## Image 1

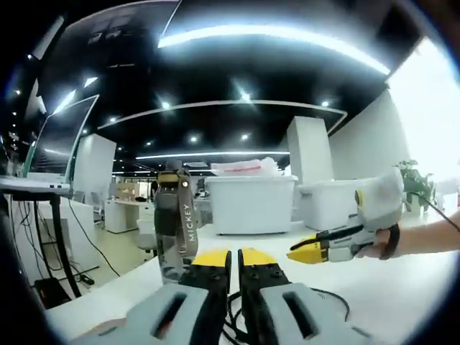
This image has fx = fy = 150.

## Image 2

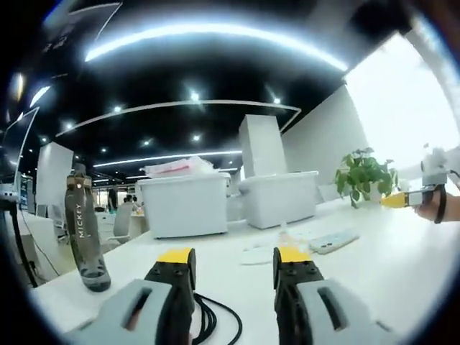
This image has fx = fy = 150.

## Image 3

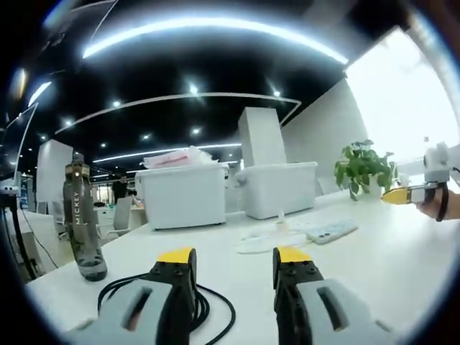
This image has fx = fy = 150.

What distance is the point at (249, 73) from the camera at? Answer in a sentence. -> The estimated depth of the point at (249, 73) from the camera is 2.3 m.
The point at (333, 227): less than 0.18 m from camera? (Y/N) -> N
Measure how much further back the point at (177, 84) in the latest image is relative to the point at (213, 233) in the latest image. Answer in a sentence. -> Subtracting the depth of the point at (213, 233) in the latest image from that of the point at (177, 84) in the latest image gives 1.8 m.
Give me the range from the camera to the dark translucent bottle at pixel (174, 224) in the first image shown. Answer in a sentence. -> In camera coordinates, the dark translucent bottle at pixel (174, 224) in the first image shown has a depth of 0.2 m.
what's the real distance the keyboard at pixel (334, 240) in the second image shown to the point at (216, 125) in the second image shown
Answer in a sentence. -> The distance separating the keyboard at pixel (334, 240) in the second image shown and the point at (216, 125) in the second image shown is roughly 3.9 m.
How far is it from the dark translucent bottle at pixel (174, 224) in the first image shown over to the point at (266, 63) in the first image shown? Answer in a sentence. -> The distance of the dark translucent bottle at pixel (174, 224) in the first image shown from the point at (266, 63) in the first image shown is about 2.6 m.
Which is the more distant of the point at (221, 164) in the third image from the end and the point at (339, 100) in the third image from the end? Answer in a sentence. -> Checking the point at (221, 164) in the third image from the end against the point at (339, 100) in the third image from the end, the farther from the camera turns out to be the point at (339, 100) in the third image from the end.
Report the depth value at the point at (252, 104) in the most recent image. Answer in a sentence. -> Relative to the camera, the point at (252, 104) in the most recent image sits at a depth of 3.3 m.
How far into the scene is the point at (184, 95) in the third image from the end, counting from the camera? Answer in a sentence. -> The point at (184, 95) in the third image from the end has a depth from the camera of 2.7 m.
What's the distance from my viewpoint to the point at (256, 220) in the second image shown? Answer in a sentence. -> The distance between the lens and the point at (256, 220) in the second image shown is 0.7 m.
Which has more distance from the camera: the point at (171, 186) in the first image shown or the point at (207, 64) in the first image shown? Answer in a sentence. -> Of the point at (207, 64) in the first image shown and the point at (171, 186) in the first image shown, the more distant from the viewpoint is the point at (207, 64) in the first image shown.
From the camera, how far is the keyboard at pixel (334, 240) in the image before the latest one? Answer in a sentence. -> From the lens, the keyboard at pixel (334, 240) in the image before the latest one is about 0.3 m away.
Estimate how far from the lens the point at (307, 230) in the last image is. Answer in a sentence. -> Along the camera's viewing axis, the point at (307, 230) in the last image is 0.4 m out.
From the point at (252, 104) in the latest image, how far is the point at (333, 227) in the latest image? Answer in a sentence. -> Taking depth into account, the point at (252, 104) in the latest image and the point at (333, 227) in the latest image are 3.5 m apart.
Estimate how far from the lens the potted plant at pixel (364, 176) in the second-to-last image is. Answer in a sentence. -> The camera is separated from the potted plant at pixel (364, 176) in the second-to-last image by 0.6 m.
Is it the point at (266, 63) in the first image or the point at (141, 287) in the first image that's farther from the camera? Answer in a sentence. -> Of the point at (266, 63) in the first image and the point at (141, 287) in the first image, the one with the larger depth is the point at (266, 63) in the first image.
